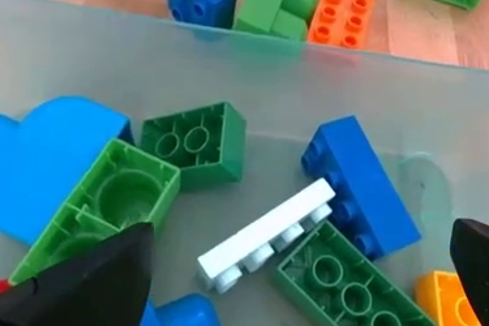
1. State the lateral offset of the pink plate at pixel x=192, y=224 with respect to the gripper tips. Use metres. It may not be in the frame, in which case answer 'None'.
None
2. Where in the image do you see the white brick, and how far from the camera (in metres)? It may not be in the frame, in which case answer 'None'.
x=267, y=235, 0.172 m
